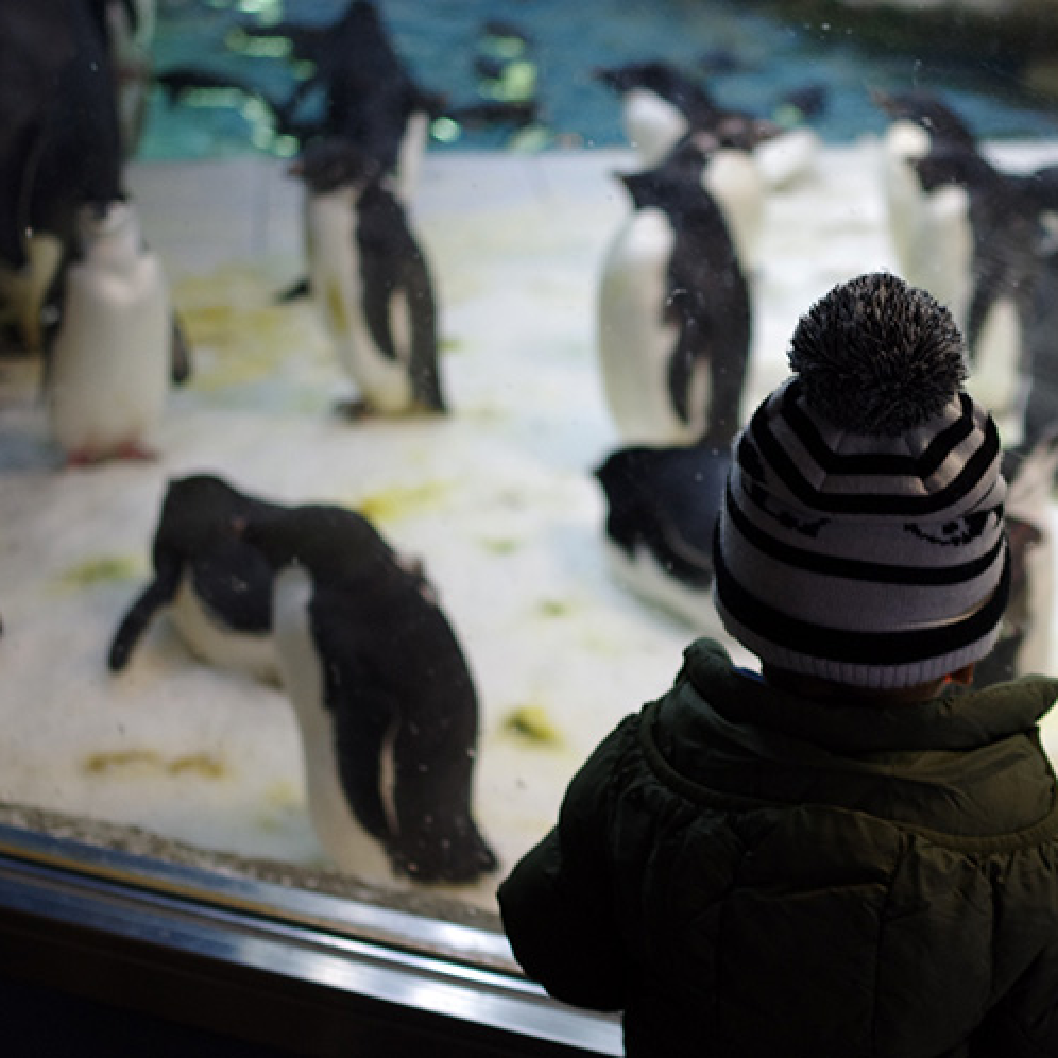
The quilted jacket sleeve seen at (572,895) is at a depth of one hundred fifty-two centimetres.
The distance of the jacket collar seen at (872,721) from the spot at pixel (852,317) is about twenty-seven centimetres.
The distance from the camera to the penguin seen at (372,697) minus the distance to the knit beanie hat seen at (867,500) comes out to one hundred twelve centimetres.
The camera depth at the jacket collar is one hundred forty-one centimetres.
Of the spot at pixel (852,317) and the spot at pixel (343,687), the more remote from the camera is the spot at pixel (343,687).
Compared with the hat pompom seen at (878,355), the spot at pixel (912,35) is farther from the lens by eighty-nine centimetres.
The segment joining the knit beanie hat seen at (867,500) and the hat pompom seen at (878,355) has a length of nine centimetres.
